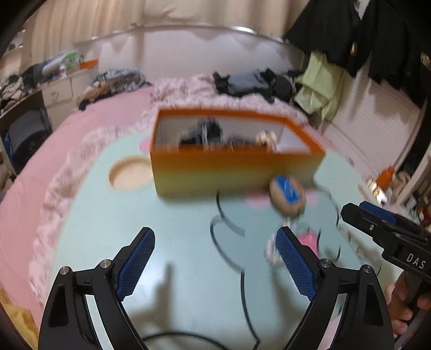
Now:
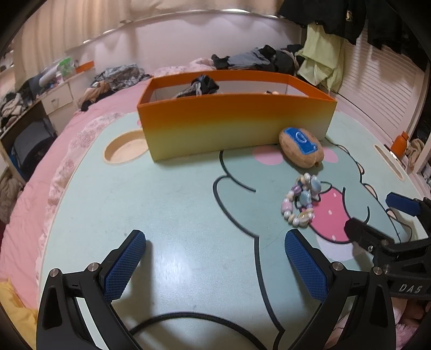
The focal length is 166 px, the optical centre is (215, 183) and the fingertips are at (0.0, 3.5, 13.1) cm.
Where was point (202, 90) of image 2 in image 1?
[208, 136]
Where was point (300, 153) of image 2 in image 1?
[285, 203]
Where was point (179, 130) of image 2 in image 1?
[184, 175]
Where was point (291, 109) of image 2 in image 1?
[282, 160]
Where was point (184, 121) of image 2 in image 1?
[190, 169]
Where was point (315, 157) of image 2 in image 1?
[298, 208]
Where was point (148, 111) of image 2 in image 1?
[159, 157]
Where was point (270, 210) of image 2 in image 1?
[255, 249]
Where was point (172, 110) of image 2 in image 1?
[180, 160]
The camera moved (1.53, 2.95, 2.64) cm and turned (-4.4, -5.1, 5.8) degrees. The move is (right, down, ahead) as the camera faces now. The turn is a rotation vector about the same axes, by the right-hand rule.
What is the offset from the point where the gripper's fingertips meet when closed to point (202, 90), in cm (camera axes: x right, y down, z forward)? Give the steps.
Same point in image 1: (208, 136)
Lens distortion: too large to triangulate
Depth ≈ 15.8 cm
Right of the camera ≈ -1.4 cm
Down from the camera ≈ -9.9 cm
From the fingertips = (right, down, depth) - fingertips = (-1.4, -9.9, 15.8) - (0.0, 3.5, 13.1) = (-1.4, -13.4, 2.7) cm
Between the fingers? no
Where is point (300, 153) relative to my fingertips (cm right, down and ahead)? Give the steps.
Same point in image 1: (285, 203)
Lens distortion: too large to triangulate
Depth ≈ 14.6 cm
Right of the camera ≈ 8.3 cm
Down from the camera ≈ -2.9 cm
From the fingertips = (right, down, depth) - fingertips = (8.3, -2.9, 14.6) - (0.0, 3.5, 13.1) = (8.3, -6.4, 1.5) cm
Between the fingers? no
